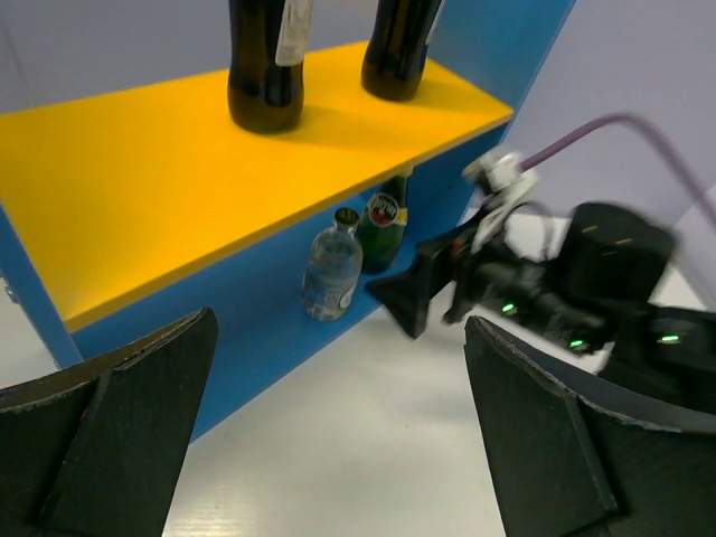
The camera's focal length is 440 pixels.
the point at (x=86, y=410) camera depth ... 0.080 m
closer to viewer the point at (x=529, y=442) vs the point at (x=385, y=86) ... The point at (x=529, y=442)
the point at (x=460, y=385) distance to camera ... 0.574 m
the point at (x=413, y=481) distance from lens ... 0.481 m
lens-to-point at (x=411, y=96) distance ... 0.465 m
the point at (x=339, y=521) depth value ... 0.440 m
